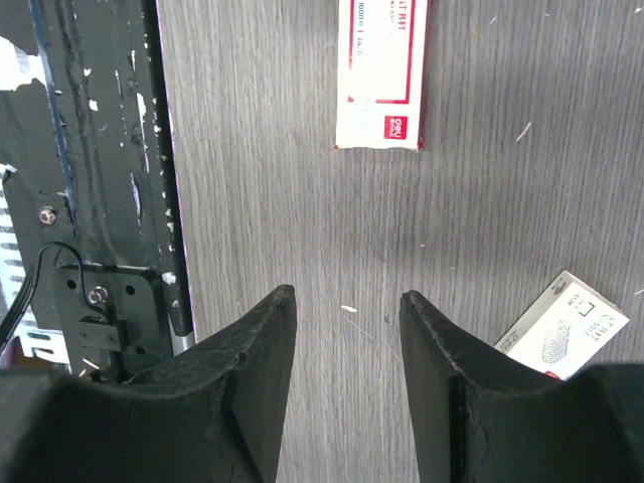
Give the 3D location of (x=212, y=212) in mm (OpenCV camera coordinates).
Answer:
(-59, -15, 242)

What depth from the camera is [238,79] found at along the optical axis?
21.7 cm

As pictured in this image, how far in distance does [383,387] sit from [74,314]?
19.4 cm

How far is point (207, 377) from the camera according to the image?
7.4cm

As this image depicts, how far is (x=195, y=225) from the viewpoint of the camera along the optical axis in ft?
0.811

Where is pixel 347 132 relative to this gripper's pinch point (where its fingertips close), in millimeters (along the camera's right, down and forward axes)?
(3, -68, 45)

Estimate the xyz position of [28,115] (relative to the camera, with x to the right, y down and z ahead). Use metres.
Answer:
(-0.160, -0.069, 0.251)

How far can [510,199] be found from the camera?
19.8 centimetres

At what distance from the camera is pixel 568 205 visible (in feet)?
0.629

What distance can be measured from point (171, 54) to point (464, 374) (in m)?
0.213

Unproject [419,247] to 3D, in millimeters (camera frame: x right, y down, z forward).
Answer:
(49, 3, 217)

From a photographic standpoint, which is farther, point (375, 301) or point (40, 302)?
point (40, 302)

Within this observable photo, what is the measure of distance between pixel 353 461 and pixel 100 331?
17.6cm

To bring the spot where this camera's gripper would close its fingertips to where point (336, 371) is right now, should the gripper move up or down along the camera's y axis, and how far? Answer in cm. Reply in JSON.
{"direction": "down", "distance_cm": 5.6}

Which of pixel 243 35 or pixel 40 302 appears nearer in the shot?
pixel 243 35

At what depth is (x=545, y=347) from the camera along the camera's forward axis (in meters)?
0.197

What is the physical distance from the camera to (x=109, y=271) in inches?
10.36

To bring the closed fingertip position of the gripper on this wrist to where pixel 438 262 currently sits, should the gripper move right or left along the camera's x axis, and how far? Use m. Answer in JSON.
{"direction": "right", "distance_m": 0.050}

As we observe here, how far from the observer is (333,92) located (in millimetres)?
206

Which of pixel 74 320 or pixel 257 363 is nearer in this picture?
pixel 257 363

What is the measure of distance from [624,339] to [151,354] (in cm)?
26.3

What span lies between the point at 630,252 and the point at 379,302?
122 mm

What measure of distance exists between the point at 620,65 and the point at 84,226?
0.937ft

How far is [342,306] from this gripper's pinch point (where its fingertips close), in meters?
0.091

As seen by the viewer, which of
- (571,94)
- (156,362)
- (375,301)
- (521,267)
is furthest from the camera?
(156,362)

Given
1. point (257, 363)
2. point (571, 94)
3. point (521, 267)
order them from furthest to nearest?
point (521, 267) → point (571, 94) → point (257, 363)

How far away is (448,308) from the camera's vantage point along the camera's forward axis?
22.2cm
